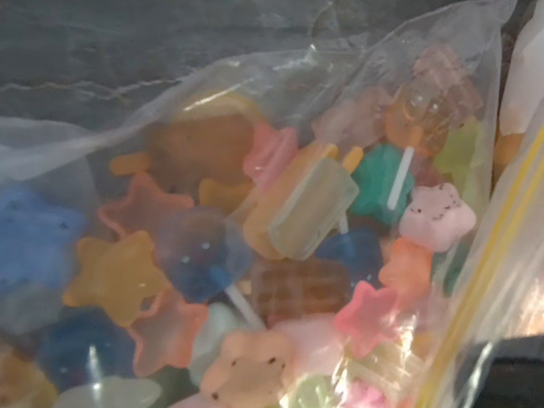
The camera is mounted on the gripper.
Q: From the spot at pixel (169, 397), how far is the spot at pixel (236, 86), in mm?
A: 76
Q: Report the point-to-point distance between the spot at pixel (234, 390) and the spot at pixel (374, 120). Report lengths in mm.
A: 79
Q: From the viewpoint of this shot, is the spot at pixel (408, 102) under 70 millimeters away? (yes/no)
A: no
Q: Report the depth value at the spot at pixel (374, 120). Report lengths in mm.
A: 134
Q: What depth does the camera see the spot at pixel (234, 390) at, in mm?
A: 116
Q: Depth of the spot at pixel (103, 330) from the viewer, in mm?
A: 116
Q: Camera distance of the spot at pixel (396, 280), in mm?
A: 125
